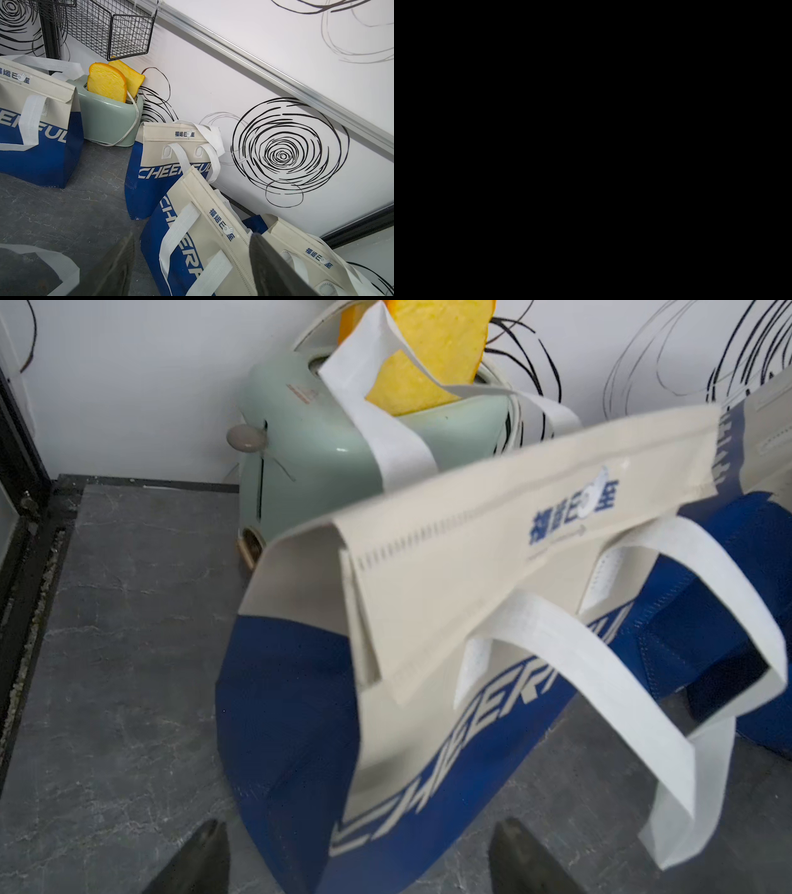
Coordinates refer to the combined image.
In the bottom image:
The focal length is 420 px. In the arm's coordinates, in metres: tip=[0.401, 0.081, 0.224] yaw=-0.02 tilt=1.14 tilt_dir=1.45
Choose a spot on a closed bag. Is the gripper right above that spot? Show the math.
Closed bag: pixel (477, 620)
Where the gripper would land: (315, 876)
Gap right in the picture: about 0.025 m
Gap up in the picture: about 0.043 m
Picture right, in the arm's axes = (cos(yaw), sin(yaw)) = (cos(-0.02), sin(-0.02)) = (1.000, -0.020)
Picture up, in the arm's axes = (-sin(yaw), cos(yaw)) = (0.020, 1.000)
Move = gap right * picture right + gap up * picture up = 0.025 * (1.000, -0.020) + 0.043 * (0.020, 1.000) = (0.026, 0.042) m
Target = tip + move = (0.401, 0.081) + (0.026, 0.042) = (0.427, 0.123) m
Length of the move = sqrt(0.026^2 + 0.042^2) = 0.049 m
Lined up (within 0.02 m)? 0.049 >= 0.02, so no
